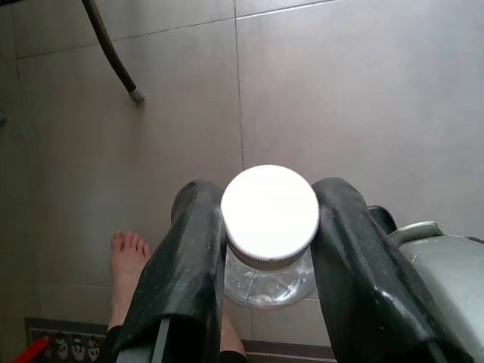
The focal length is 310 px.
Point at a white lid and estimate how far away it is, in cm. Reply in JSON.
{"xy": [269, 203], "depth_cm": 8.5}
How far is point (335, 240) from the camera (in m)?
0.07
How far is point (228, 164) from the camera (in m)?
0.65
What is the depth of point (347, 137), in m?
0.59
